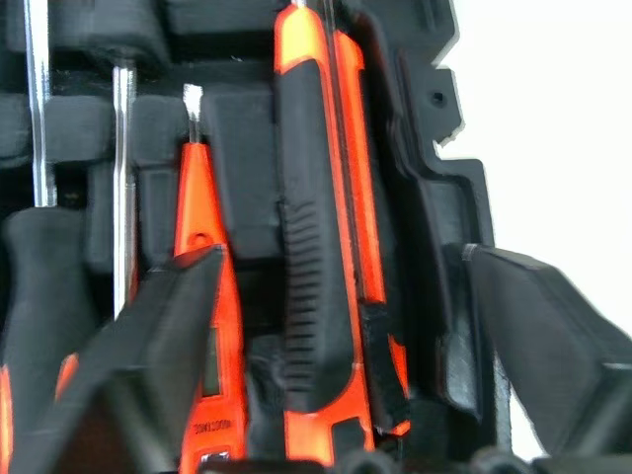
The surface at <400, 35> appears at a camera distance of 12 cm.
In camera coordinates, the tester pen @ <229, 341> has a depth of 10 cm.
From the surface at <400, 35> to the tester pen @ <229, 341> it is 10 cm.
The camera is separated from the surface at <363, 396> by 9 cm.
Along the camera's viewing axis, the surface at <72, 135> is 11 cm out.
The camera sees the surface at <103, 181> at a depth of 11 cm.
